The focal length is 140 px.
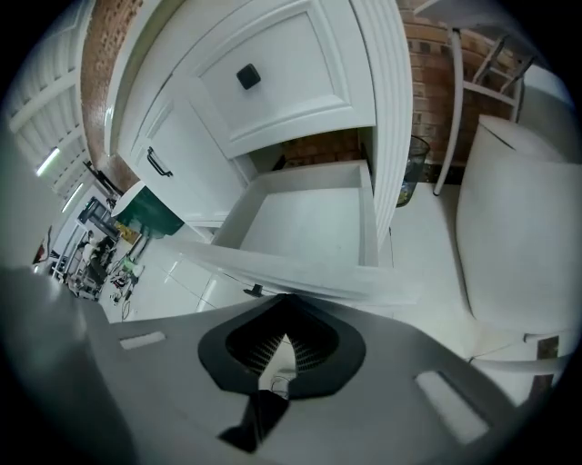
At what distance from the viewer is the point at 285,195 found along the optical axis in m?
0.319

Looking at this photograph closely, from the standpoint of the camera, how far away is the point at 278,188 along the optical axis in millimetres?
328

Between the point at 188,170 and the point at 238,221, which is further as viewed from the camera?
the point at 188,170

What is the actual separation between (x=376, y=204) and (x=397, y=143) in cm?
14.8

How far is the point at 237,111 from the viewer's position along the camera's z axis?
195 millimetres

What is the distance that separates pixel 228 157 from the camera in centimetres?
28.5

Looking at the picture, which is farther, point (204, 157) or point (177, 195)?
point (177, 195)

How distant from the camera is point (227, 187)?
36.6cm

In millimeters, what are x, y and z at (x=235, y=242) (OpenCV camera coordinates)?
(-101, 25, 243)

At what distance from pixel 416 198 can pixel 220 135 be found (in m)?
0.836

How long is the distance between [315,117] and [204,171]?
323 millimetres

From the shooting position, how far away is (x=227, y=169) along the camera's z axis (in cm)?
31.3

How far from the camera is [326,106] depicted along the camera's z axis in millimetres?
165

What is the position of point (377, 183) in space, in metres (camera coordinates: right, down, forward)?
(0.179, -0.094, 0.247)

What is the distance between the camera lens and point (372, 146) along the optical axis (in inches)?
8.74

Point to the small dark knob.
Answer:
[256, 291]

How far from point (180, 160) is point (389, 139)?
512 millimetres
